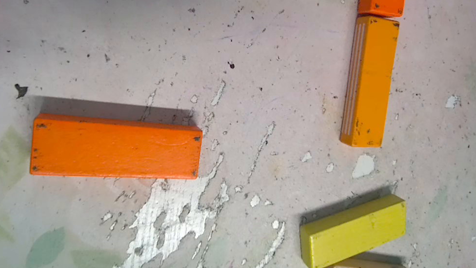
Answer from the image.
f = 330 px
- the yellow bar at (366, 226) or the orange block at (80, 147) farther away: the yellow bar
- direct distance the yellow bar at (366, 226)–the orange block at (80, 147): 21.0 centimeters
